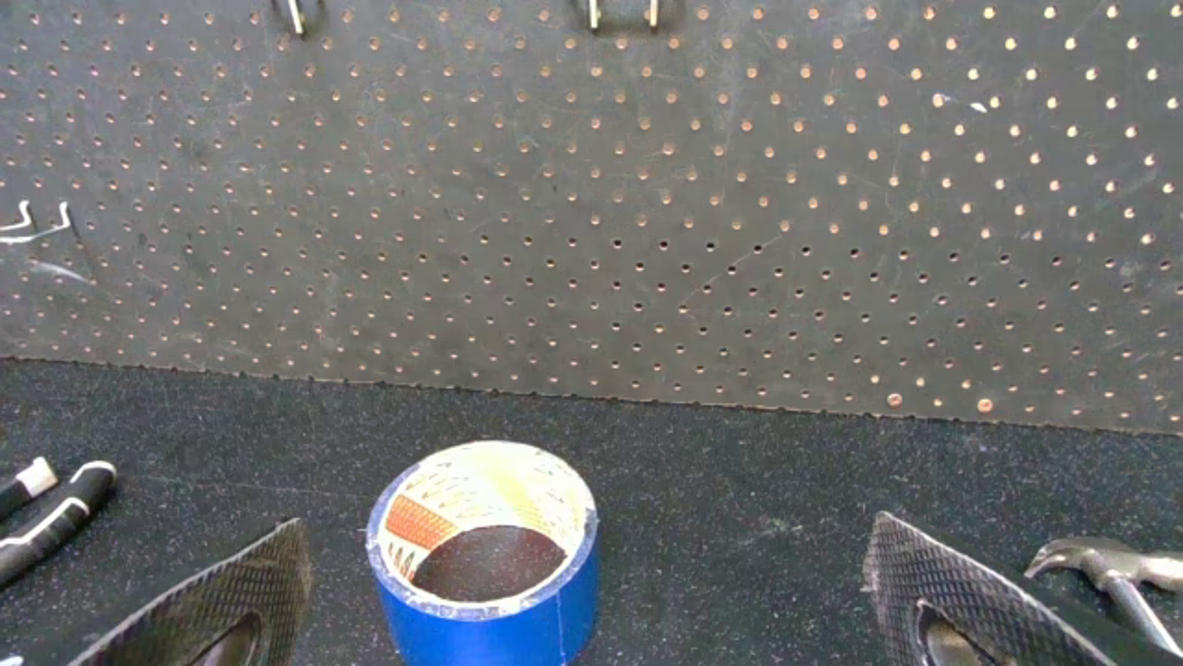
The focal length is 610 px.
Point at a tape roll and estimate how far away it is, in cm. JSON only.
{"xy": [490, 483], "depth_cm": 28.3}
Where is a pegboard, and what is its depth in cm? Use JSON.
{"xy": [779, 204], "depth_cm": 31.5}
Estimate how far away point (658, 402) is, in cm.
38.0
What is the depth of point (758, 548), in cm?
28.2
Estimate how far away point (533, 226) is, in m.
0.34
